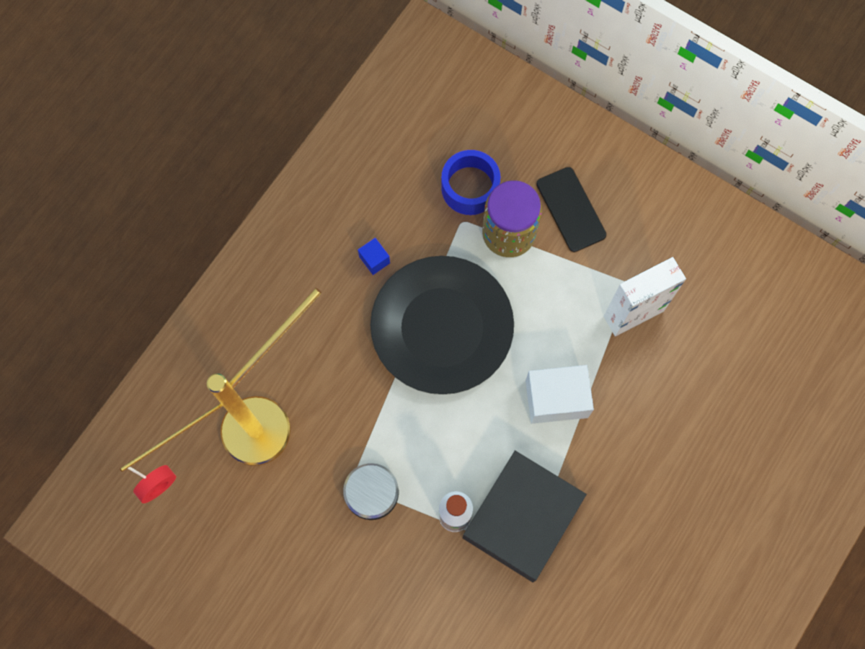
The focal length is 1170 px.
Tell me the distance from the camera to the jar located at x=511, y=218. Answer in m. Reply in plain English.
The jar located at x=511, y=218 is at a depth of 1.82 m.
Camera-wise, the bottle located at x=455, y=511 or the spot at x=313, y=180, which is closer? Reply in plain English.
In the depth comparison of the bottle located at x=455, y=511 and the spot at x=313, y=180, the closer one is the bottle located at x=455, y=511.
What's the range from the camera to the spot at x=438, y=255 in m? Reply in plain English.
Relative to the camera, the spot at x=438, y=255 sits at a depth of 1.94 m.
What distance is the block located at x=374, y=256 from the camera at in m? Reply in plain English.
The distance between the camera and the block located at x=374, y=256 comes out to 1.90 m.
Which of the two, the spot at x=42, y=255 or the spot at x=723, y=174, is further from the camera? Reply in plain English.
Between the spot at x=42, y=255 and the spot at x=723, y=174, the more distant from the lens is the spot at x=42, y=255.
